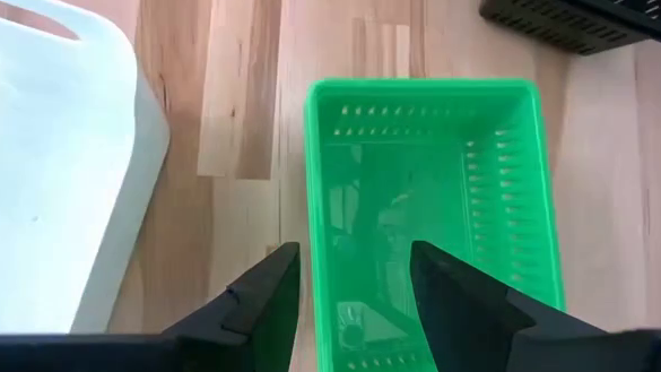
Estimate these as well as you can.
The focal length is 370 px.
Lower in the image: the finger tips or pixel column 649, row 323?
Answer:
pixel column 649, row 323
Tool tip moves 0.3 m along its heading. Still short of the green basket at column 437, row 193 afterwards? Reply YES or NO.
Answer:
NO
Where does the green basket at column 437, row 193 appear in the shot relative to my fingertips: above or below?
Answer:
above
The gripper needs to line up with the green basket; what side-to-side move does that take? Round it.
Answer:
0.06 m to the right
